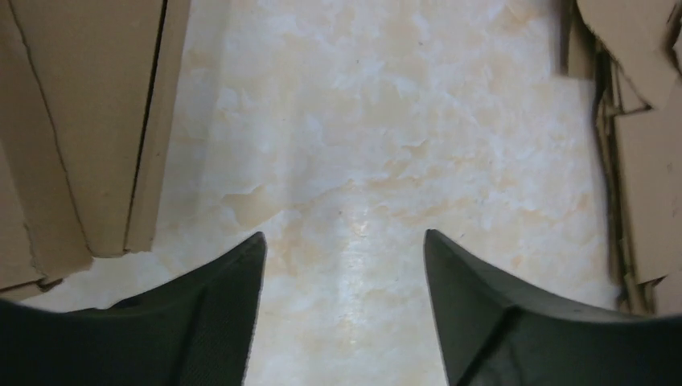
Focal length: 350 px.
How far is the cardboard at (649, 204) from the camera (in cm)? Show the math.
Actual span ≈ 17.8 cm
Endpoints: (649, 112), (649, 281)
Apparent span = 281 − 112 = 169 px
Depth = focal length × actual span / apparent span = 350 × 17.8 / 169 = 36.9 cm
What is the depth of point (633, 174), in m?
0.358
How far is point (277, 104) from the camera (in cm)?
26.2
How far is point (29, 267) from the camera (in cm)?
13.7
